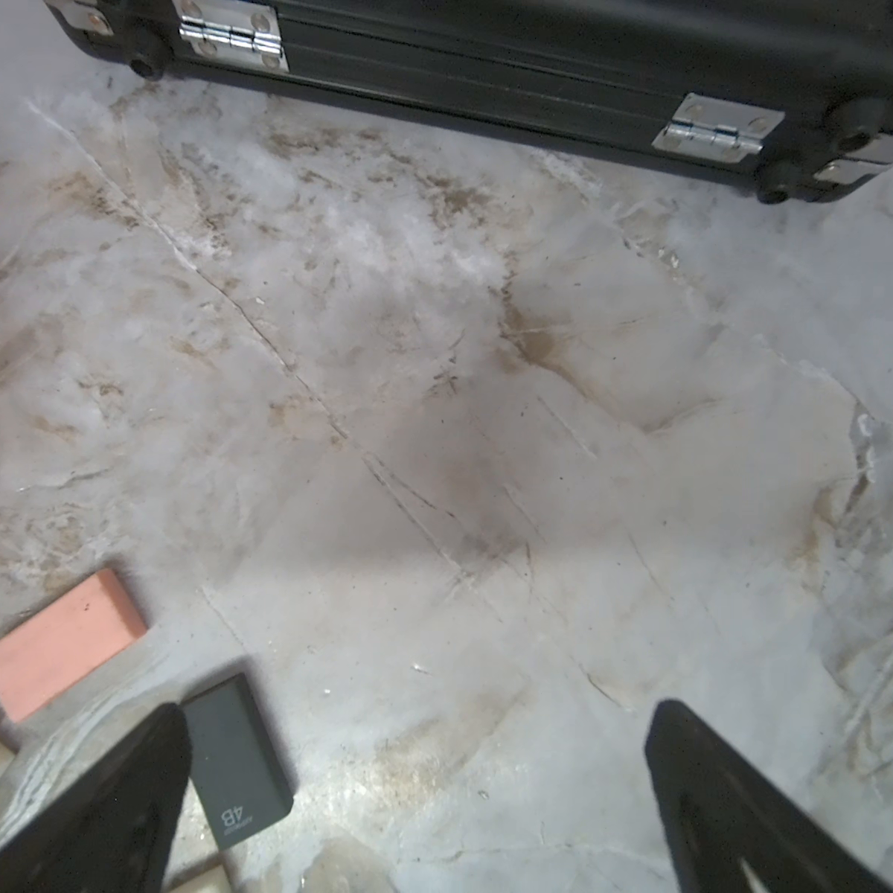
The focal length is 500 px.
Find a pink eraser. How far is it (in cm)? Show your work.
Location: (82, 630)
Endpoints: (39, 613), (83, 677)
Apparent span = √((83 - 39)² + (677 - 613)²) = 78 px
Real span ≈ 2.4 cm
Depth = focal length · real span / apparent span = 500 · 2.4 / 78 = 15.4 cm
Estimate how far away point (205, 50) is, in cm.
16.8
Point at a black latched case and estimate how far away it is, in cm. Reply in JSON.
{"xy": [782, 97], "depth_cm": 15.2}
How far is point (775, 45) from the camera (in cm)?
14.1
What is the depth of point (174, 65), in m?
0.180
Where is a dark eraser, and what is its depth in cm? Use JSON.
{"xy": [241, 783], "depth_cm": 16.2}
